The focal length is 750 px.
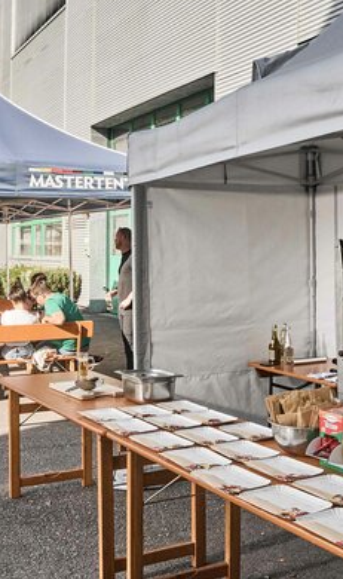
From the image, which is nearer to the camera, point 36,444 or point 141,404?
point 141,404

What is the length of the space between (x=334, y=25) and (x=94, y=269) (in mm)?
14037

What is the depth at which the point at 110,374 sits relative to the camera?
9737 mm

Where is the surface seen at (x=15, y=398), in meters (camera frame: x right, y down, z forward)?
(-1.01, 0.71, 4.87)

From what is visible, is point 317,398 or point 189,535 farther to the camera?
point 189,535

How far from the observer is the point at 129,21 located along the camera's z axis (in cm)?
1629

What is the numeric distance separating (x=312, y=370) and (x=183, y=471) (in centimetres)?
330

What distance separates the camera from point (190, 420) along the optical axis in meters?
3.52

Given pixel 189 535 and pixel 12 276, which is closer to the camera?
pixel 189 535

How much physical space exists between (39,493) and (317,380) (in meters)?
2.13

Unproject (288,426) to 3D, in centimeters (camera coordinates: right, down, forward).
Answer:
(47, 55, 300)

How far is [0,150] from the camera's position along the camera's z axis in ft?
27.9

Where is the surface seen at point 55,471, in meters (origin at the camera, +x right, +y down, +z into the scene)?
(-0.87, 1.37, 5.61)

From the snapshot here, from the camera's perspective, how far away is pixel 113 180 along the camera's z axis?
912 cm

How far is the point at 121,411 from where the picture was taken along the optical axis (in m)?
3.77

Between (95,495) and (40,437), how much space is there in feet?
6.23

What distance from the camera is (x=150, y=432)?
3.31 metres

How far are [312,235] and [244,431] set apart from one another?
10.8ft

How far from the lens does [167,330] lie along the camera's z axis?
5333 mm

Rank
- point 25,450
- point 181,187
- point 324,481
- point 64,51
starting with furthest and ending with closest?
point 64,51 > point 25,450 > point 181,187 > point 324,481

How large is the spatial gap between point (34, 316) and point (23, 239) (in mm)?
17154

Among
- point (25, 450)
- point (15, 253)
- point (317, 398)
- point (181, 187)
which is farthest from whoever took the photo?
point (15, 253)

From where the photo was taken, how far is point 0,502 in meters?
4.92
